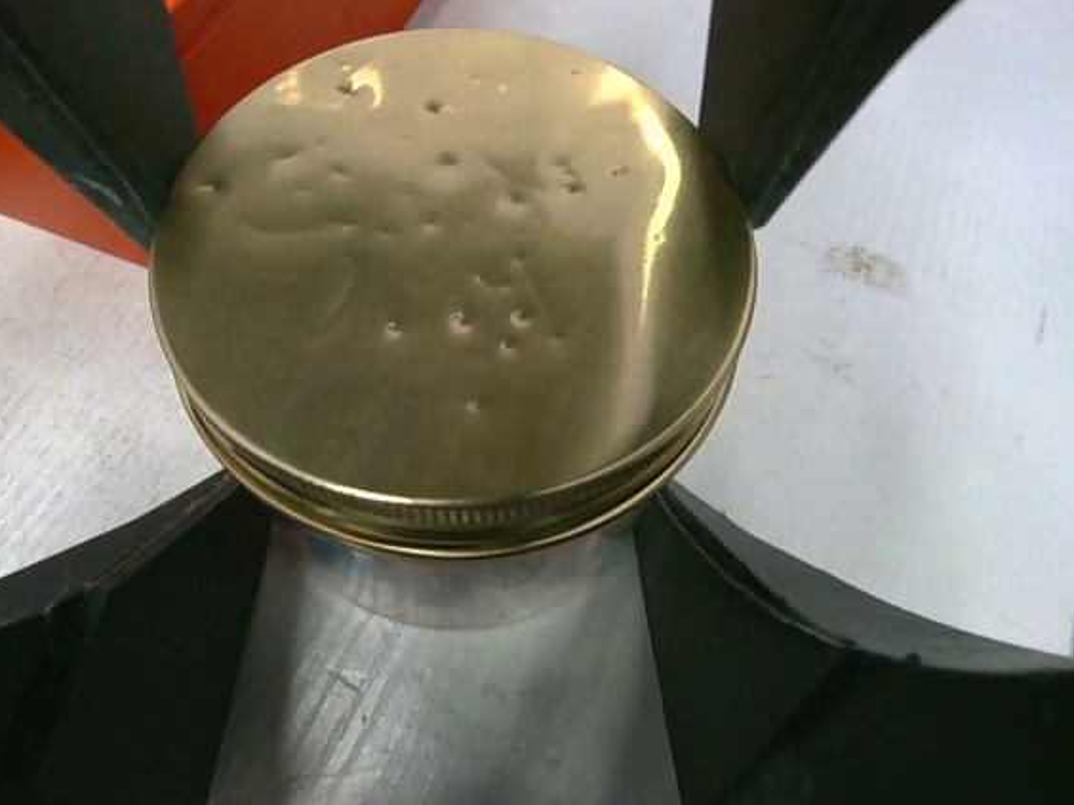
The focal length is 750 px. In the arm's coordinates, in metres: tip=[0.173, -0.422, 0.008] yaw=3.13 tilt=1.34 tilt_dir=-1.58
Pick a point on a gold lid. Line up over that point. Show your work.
Gold lid: pixel (452, 269)
Where the gripper would land: (451, 488)
Gap right in the image: about 0.001 m
Gap up in the image: about 0.007 m
Image right, in the arm's axes = (cos(yaw), sin(yaw)) = (cos(3.13), sin(3.13)) = (-1.000, 0.012)
Image up, in the arm's axes = (-sin(yaw), cos(yaw)) = (-0.012, -1.000)
Move = gap right * image right + gap up * image up = 0.001 * (-1.000, 0.012) + 0.007 * (-0.012, -1.000) = (-0.001, -0.007) m
Target = tip + move = (0.173, -0.422) + (-0.001, -0.007) = (0.172, -0.429) m
Length of the move = sqrt((-0.001)^2 + (-0.007)^2) = 0.007 m
Lined up to begin with (within 0.02 m)? 0.007 < 0.02, so yes
